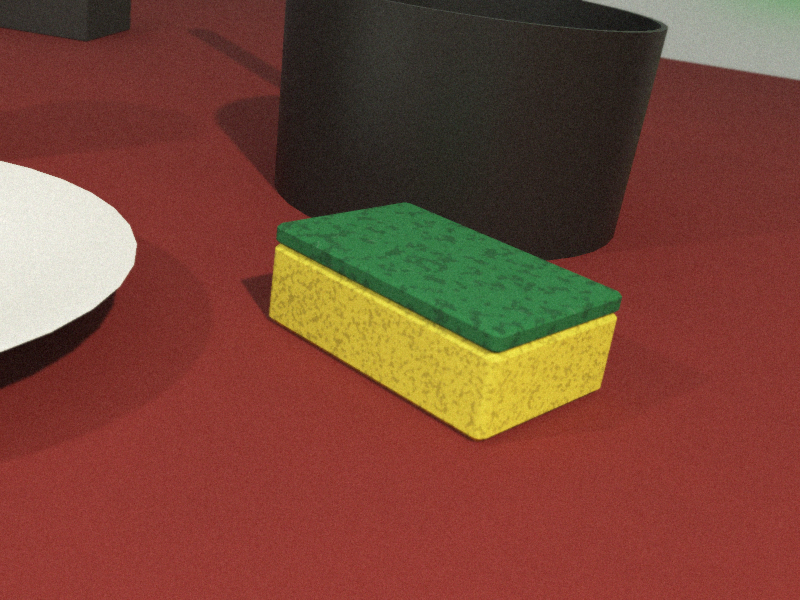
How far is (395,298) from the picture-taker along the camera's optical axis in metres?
0.277

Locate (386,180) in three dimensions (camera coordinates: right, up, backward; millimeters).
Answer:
(-5, 48, -396)

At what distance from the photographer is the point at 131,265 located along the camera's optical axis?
0.942 feet

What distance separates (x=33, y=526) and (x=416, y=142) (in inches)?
8.84

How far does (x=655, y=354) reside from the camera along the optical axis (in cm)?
33.9

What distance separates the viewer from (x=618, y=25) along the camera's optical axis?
482 mm

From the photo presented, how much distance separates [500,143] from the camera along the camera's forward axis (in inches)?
15.14

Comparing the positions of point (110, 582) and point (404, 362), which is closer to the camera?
point (110, 582)

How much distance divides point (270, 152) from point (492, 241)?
0.729ft

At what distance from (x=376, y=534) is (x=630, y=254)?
0.251 metres

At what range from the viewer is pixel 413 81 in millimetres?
378

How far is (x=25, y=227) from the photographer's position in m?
0.332

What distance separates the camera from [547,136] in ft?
1.272

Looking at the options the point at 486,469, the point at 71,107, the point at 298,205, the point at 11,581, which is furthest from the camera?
the point at 71,107

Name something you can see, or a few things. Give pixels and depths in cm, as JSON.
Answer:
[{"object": "sponge", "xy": [443, 314], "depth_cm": 26.5}]

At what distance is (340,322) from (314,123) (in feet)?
0.462

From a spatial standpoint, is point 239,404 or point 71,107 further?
point 71,107

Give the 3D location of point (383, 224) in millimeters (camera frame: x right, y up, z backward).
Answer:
(-5, 25, -323)
